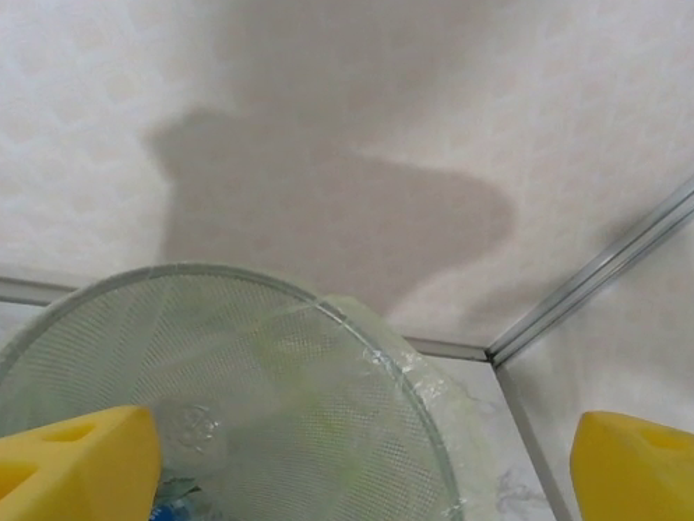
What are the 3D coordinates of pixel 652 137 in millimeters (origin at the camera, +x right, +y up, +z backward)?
(363, 146, -637)

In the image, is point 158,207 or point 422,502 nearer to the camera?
point 422,502

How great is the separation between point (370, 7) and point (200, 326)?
0.28 m

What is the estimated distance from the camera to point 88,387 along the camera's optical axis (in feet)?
1.16

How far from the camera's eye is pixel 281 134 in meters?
0.52

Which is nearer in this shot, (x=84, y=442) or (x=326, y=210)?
(x=84, y=442)

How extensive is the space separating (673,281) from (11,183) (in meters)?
0.80

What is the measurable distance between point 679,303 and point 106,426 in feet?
2.68

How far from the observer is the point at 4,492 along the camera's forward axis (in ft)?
0.24

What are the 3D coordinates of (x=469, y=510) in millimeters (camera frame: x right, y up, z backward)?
(72, -147, -316)

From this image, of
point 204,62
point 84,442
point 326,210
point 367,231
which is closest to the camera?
point 84,442

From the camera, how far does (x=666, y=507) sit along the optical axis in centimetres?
6.6

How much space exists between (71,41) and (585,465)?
454 millimetres

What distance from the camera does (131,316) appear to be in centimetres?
32.7

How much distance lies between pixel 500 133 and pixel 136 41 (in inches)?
14.24

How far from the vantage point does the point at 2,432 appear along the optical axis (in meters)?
0.24

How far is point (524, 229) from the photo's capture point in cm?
72.2

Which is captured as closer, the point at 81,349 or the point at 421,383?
the point at 81,349

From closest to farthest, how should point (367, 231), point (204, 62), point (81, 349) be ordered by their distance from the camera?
point (81, 349), point (204, 62), point (367, 231)

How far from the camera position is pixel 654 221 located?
2.484 ft

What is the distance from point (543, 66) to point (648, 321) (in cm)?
43.8

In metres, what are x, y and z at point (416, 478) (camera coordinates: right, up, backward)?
(0.045, -0.140, -0.347)

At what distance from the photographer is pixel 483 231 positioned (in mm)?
705
